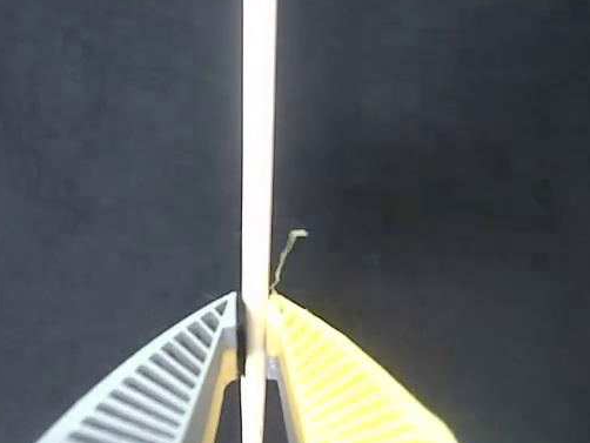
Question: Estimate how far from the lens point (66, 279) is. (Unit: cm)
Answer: 16.2 centimeters

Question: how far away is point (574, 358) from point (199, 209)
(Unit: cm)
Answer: 13.0 centimeters

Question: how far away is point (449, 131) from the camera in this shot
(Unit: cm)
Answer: 14.4 centimeters

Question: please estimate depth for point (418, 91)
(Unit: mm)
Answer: 140 millimeters

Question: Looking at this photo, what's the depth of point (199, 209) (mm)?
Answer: 153 millimeters

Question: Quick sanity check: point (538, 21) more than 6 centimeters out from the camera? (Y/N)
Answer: Y

